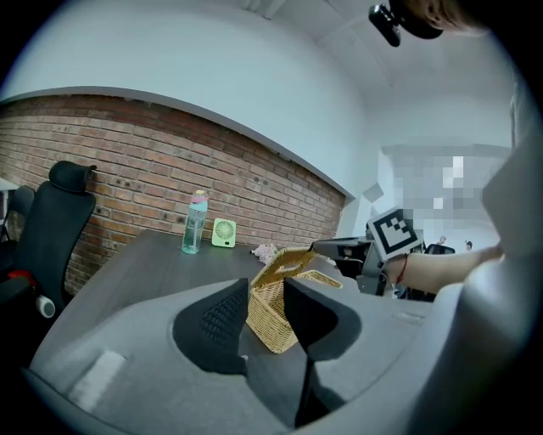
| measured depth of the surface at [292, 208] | 103 cm |
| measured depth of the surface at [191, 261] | 44 cm |
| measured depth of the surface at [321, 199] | 120 cm |
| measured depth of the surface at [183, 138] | 57 cm |
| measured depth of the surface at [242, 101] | 56 cm |
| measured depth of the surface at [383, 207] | 206 cm |
